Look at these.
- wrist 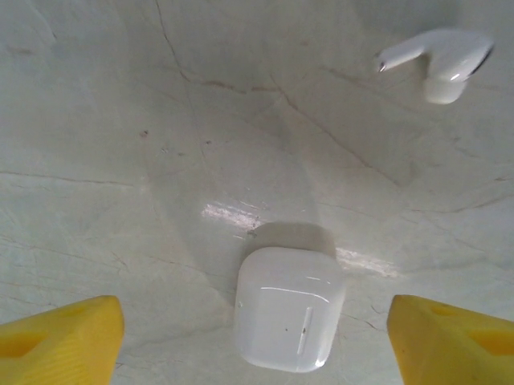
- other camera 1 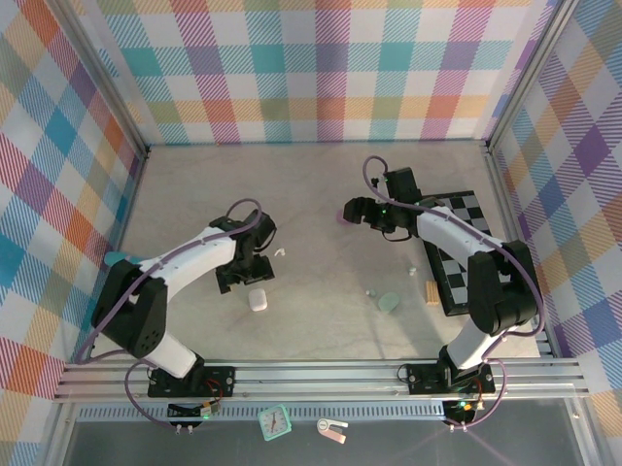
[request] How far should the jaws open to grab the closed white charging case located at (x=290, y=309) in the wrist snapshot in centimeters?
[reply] 4.4 cm
